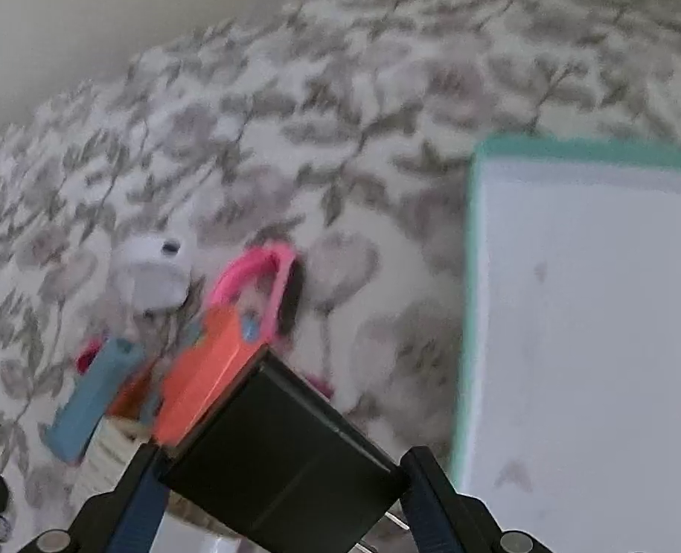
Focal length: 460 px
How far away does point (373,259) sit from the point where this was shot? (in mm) 249
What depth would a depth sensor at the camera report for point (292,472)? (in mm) 98
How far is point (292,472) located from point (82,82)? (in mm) 642
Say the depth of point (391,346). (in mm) 222
